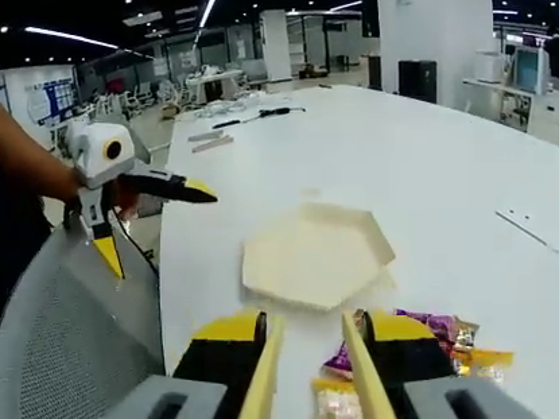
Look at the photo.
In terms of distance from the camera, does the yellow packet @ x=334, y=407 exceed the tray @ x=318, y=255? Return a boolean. False
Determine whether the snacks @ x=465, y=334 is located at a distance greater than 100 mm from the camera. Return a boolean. True
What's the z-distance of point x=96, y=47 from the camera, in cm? The camera is 486.0 cm from point x=96, y=47.
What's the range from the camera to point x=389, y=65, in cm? I'd say 291.9 cm.
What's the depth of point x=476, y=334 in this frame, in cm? Maybe 24.1 cm.
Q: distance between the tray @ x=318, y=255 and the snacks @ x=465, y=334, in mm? About 231 mm.
